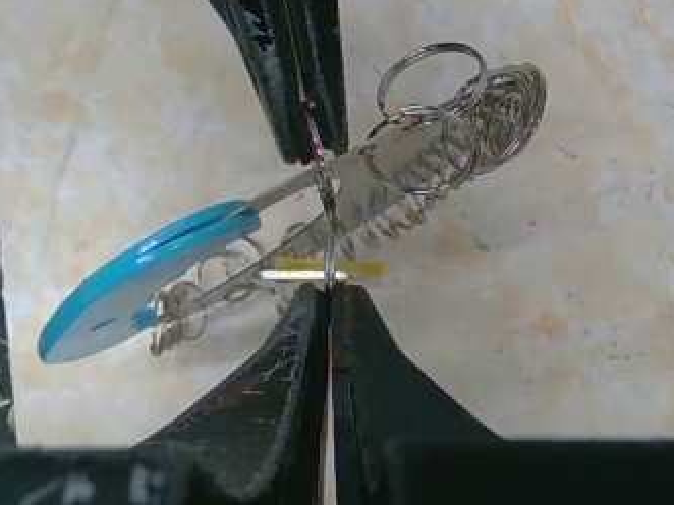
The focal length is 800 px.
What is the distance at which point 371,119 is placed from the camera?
1.062 ft

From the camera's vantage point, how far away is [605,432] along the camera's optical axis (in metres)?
0.314

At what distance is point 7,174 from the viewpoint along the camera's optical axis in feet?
1.033

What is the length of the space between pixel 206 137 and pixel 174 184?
0.90 inches

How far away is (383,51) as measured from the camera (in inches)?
12.89

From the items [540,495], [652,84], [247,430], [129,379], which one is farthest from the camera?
[652,84]

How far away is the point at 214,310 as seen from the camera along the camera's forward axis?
0.312m

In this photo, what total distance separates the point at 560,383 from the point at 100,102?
21.4 cm

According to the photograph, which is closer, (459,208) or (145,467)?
(145,467)

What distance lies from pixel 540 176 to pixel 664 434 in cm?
11.3

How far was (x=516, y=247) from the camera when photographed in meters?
0.320

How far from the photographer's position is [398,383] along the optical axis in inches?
3.81

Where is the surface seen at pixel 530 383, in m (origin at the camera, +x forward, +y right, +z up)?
(0.314, 0.076, -0.051)

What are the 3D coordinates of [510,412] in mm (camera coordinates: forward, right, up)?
(313, 67, -62)

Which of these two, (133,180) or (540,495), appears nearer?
(540,495)

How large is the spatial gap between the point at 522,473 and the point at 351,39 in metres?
0.309

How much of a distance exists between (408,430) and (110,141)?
26.2cm

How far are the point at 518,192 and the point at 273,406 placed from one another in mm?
250

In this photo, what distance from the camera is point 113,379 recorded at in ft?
1.007

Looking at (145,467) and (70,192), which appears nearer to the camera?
(145,467)

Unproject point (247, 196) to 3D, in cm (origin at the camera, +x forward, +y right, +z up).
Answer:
(31.7, -3.5, 2.2)

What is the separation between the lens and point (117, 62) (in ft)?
1.056

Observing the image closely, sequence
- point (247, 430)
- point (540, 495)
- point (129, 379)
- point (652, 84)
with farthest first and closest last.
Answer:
point (652, 84)
point (129, 379)
point (247, 430)
point (540, 495)
